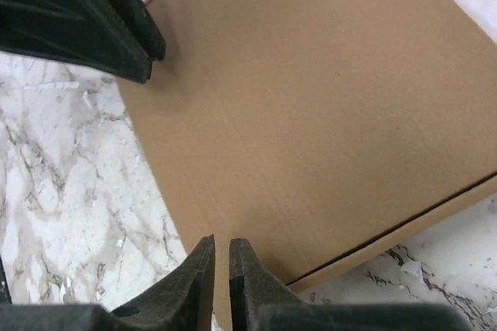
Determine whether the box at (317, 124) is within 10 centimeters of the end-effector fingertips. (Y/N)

Y

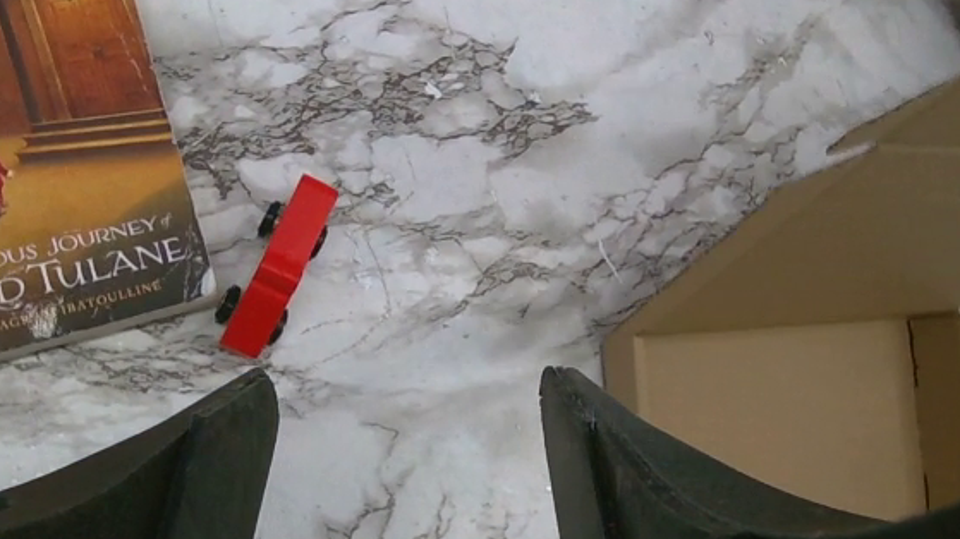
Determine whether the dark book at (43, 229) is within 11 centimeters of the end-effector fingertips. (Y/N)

N

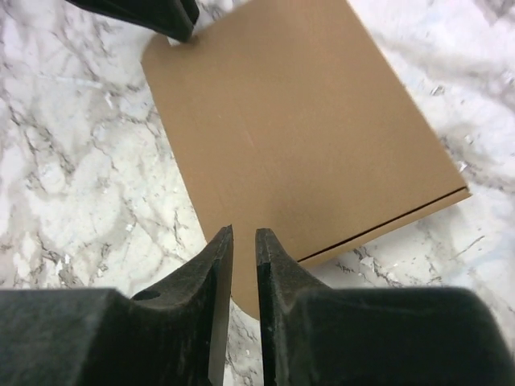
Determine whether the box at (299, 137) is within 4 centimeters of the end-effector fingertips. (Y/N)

N

